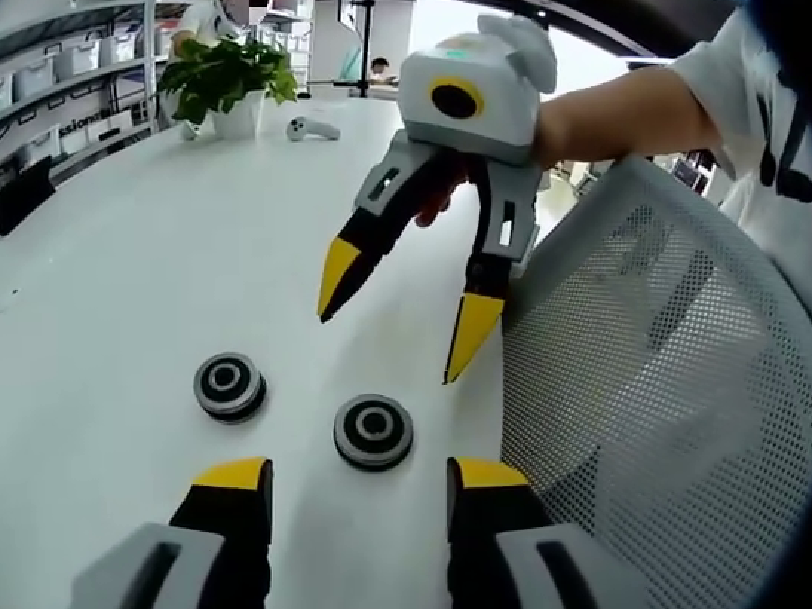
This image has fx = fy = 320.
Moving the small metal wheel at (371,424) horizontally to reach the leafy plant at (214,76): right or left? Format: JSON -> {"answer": "left"}
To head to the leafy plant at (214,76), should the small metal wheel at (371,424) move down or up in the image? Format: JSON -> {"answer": "up"}
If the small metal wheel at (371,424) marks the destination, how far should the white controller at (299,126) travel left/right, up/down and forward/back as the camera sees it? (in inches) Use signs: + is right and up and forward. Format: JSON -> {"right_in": 6.6, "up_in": -19.2, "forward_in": -17.5}
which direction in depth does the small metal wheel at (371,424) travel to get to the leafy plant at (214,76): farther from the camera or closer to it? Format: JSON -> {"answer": "farther"}
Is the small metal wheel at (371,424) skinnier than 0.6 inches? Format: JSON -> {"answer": false}
